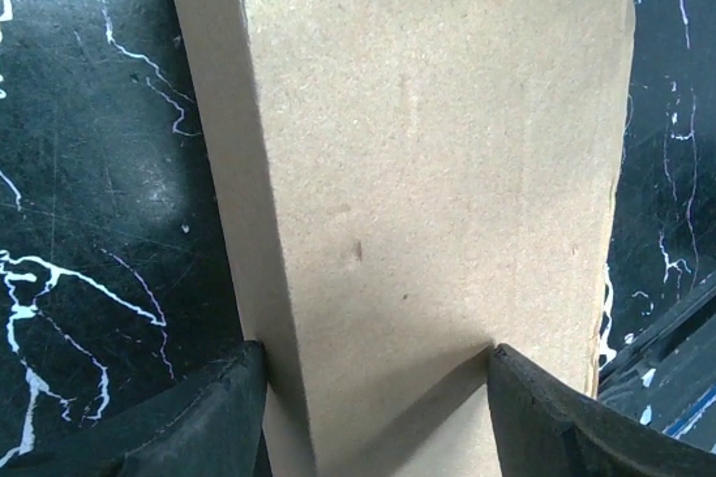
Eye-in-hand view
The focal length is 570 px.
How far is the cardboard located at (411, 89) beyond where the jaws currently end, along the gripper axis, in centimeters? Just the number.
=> 1.4
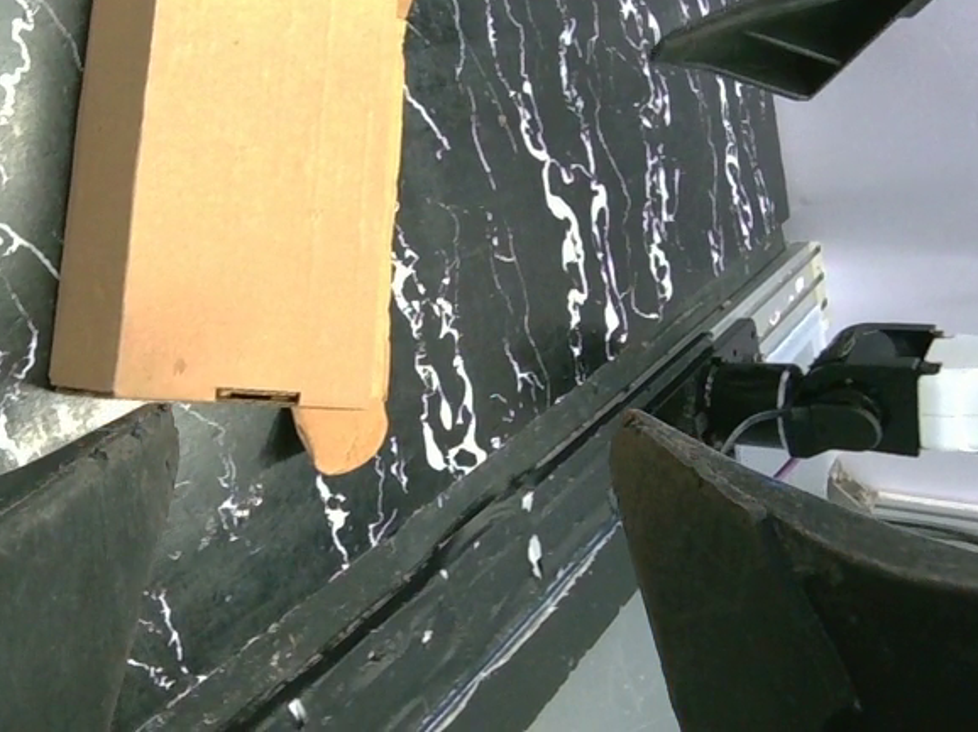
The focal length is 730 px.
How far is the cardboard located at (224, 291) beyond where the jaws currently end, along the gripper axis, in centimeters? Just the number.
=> 6.7
